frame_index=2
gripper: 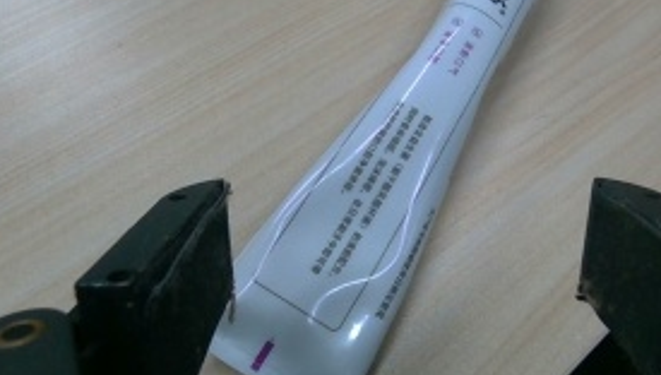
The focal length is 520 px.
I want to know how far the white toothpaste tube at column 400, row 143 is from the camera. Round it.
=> roughly 14 centimetres
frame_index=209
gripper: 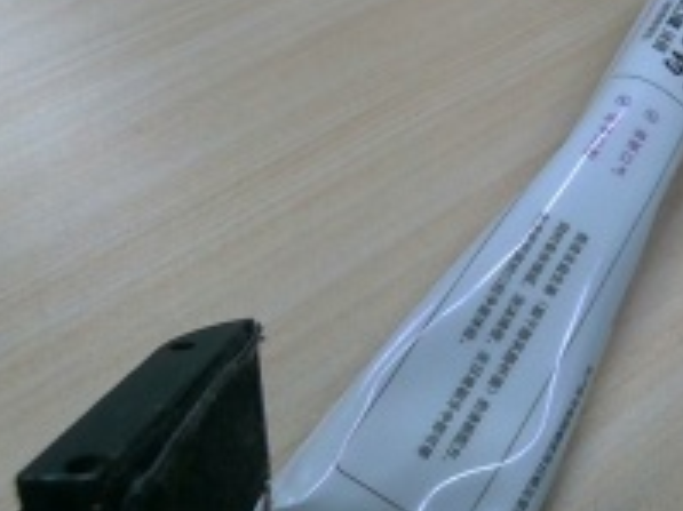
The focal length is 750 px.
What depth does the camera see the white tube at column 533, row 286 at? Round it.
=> roughly 14 centimetres
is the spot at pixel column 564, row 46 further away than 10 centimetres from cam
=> yes
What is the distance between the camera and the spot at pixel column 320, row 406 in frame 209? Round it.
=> roughly 15 centimetres
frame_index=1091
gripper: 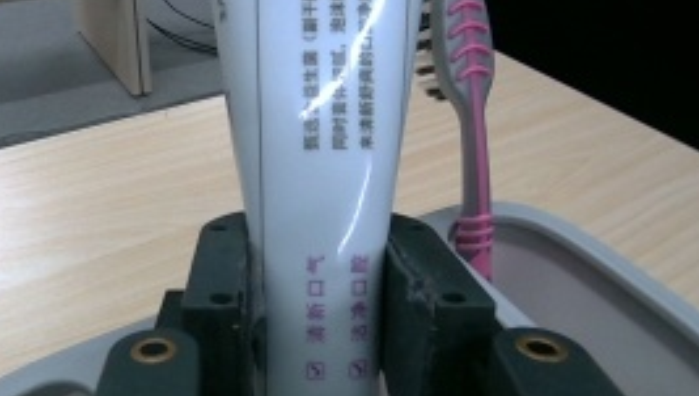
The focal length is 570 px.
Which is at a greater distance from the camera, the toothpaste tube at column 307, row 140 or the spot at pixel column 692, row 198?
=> the spot at pixel column 692, row 198
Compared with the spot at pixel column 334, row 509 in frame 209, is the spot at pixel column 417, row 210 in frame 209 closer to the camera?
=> no
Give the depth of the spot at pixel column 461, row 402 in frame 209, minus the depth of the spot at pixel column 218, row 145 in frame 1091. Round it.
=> -23 centimetres
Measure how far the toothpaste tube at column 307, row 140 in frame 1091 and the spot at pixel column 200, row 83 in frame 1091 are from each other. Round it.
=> roughly 175 centimetres
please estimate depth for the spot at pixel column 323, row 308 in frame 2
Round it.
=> roughly 13 centimetres
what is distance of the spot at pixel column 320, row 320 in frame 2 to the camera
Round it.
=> roughly 13 centimetres
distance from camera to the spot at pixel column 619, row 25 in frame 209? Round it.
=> roughly 22 centimetres
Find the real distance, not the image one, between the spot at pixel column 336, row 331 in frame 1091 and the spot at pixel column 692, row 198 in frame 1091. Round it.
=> roughly 36 centimetres
